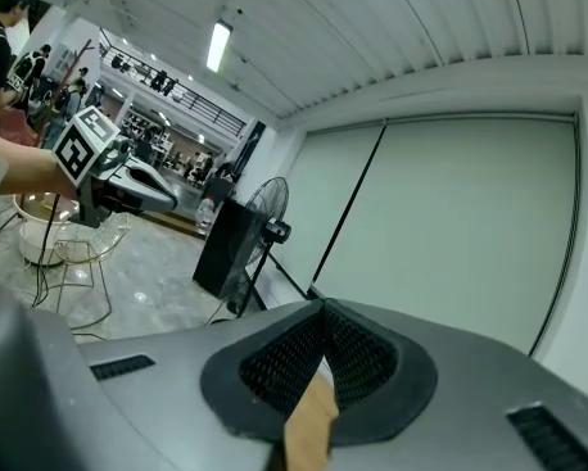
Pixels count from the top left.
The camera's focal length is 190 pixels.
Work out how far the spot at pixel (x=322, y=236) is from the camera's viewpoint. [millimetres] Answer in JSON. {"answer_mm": 2053}
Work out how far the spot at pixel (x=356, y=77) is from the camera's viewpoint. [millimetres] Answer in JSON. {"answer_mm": 1653}
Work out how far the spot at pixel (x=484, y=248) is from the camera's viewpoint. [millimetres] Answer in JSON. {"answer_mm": 835}
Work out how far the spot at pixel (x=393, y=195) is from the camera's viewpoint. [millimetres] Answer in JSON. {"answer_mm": 1463}
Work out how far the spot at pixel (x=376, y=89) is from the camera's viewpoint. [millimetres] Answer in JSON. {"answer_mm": 1570}
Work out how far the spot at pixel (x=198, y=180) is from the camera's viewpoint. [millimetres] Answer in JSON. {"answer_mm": 6999}
